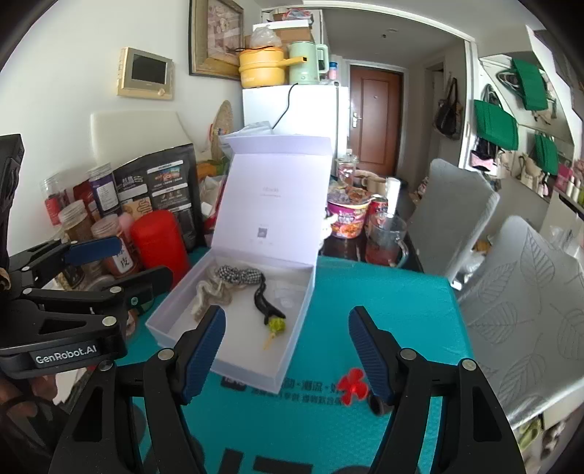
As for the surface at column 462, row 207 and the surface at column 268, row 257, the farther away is the surface at column 462, row 207.
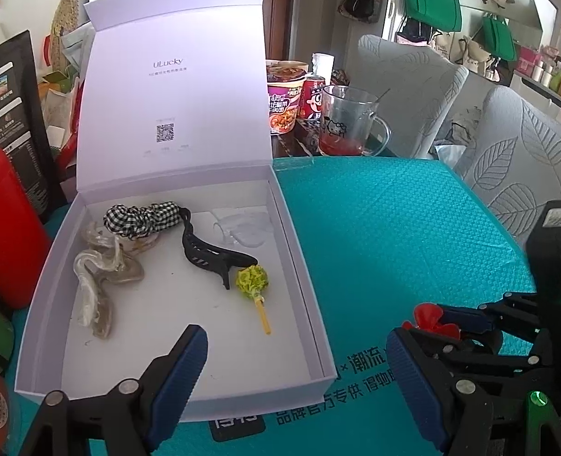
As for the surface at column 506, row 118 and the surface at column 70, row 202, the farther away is the surface at column 506, row 118.
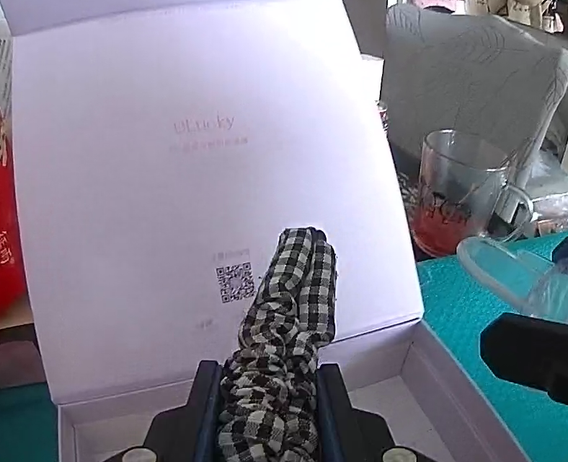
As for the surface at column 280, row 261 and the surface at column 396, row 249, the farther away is the surface at column 396, row 249.
